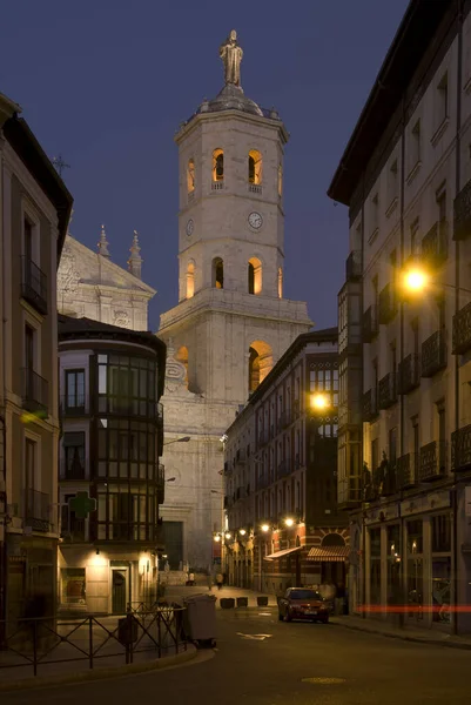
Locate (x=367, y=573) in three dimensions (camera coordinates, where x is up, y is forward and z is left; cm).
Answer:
(-846, 4378, -503)

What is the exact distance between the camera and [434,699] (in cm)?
1548

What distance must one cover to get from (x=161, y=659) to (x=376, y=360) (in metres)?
22.6

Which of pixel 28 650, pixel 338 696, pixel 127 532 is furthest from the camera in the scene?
pixel 127 532

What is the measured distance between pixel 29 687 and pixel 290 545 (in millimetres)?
51657

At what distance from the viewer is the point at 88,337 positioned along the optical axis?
5362cm

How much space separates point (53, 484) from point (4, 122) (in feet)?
33.2

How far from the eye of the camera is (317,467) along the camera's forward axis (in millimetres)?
64188

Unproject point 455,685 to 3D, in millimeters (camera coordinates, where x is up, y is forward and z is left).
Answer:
(-5025, 17297, -3315)

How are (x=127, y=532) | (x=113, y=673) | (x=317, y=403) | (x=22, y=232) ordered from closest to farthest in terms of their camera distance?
1. (x=113, y=673)
2. (x=22, y=232)
3. (x=127, y=532)
4. (x=317, y=403)

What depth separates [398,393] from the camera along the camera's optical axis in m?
37.2

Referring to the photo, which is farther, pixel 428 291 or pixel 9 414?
pixel 428 291

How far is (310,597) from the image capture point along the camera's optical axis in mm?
41531

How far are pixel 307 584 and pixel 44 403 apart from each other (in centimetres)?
3815

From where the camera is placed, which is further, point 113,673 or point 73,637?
point 73,637

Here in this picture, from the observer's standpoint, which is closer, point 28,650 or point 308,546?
point 28,650

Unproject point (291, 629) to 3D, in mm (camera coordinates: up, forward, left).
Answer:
(-8673, 35938, -1768)

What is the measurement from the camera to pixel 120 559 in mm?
52719

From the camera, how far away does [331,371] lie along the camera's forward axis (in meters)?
65.0

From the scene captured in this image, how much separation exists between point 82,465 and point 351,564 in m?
13.7

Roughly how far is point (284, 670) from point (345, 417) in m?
25.8

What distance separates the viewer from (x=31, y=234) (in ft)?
98.5

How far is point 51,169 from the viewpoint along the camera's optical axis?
29.8m
